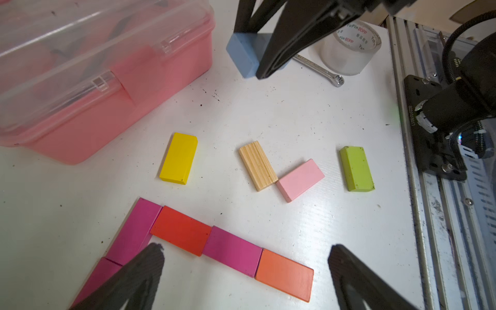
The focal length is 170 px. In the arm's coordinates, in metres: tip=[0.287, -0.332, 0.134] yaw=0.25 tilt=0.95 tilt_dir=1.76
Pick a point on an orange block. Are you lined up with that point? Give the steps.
Orange block: pixel (284, 273)
Spot straight below the gripper: (238, 250)
Gap right in the picture ≈ 0.049 m
Gap up in the picture ≈ -0.021 m
Picture right, in the arm's axes = (cos(yaw), sin(yaw)) = (cos(0.25), sin(0.25)) = (0.969, 0.247)
Picture up, in the arm's axes = (-sin(yaw), cos(yaw)) = (-0.247, 0.969)
Move = gap right × picture right + gap up × picture up = 0.049 × (0.969, 0.247) + (-0.021) × (-0.247, 0.969) = (0.053, -0.008) m
New position = tip + move = (0.287, -0.332) + (0.053, -0.008) = (0.340, -0.340) m
Length of the move = √(0.053² + (-0.008)²) = 0.054 m
Lined up (within 0.02 m)? 0.054 ≥ 0.02, so no
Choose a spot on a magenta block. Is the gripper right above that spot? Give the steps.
Magenta block: pixel (232, 250)
Spot straight below the gripper: (238, 250)
Gap right in the picture ≈ -0.007 m
Gap up in the picture ≈ 0.000 m
Picture right, in the arm's axes = (cos(yaw), sin(yaw)) = (cos(0.25), sin(0.25)) = (0.969, 0.247)
Picture up, in the arm's axes = (-sin(yaw), cos(yaw)) = (-0.247, 0.969)
Move = gap right × picture right + gap up × picture up = -0.007 × (0.969, 0.247) + 0.000 × (-0.247, 0.969) = (-0.007, -0.002) m
New position = tip + move = (0.287, -0.332) + (-0.007, -0.002) = (0.280, -0.334) m
Length of the move = √((-0.007)² + (-0.002)²) = 0.007 m
Lined up (within 0.02 m)? 0.007 < 0.02, so yes
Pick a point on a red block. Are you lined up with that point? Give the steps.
Red block: pixel (181, 231)
Spot straight below the gripper: (238, 250)
Gap right in the picture ≈ -0.062 m
Gap up in the picture ≈ 0.018 m
Picture right, in the arm's axes = (cos(yaw), sin(yaw)) = (cos(0.25), sin(0.25)) = (0.969, 0.247)
Picture up, in the arm's axes = (-sin(yaw), cos(yaw)) = (-0.247, 0.969)
Move = gap right × picture right + gap up × picture up = -0.062 × (0.969, 0.247) + 0.018 × (-0.247, 0.969) = (-0.065, 0.002) m
New position = tip + move = (0.287, -0.332) + (-0.065, 0.002) = (0.222, -0.330) m
Length of the move = √((-0.065)² + 0.002²) = 0.065 m
Lined up (within 0.02 m)? 0.065 ≥ 0.02, so no
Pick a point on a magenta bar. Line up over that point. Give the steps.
Magenta bar: pixel (134, 231)
Spot straight below the gripper: (238, 250)
Gap right in the picture ≈ -0.110 m
Gap up in the picture ≈ 0.018 m
Picture right, in the arm's axes = (cos(yaw), sin(yaw)) = (cos(0.25), sin(0.25)) = (0.969, 0.247)
Picture up, in the arm's axes = (-sin(yaw), cos(yaw)) = (-0.247, 0.969)
Move = gap right × picture right + gap up × picture up = -0.110 × (0.969, 0.247) + 0.018 × (-0.247, 0.969) = (-0.111, -0.010) m
New position = tip + move = (0.287, -0.332) + (-0.111, -0.010) = (0.176, -0.342) m
Length of the move = √((-0.111)² + (-0.010)²) = 0.111 m
Lined up already (within 0.02 m)? 0.111 ≥ 0.02, so no
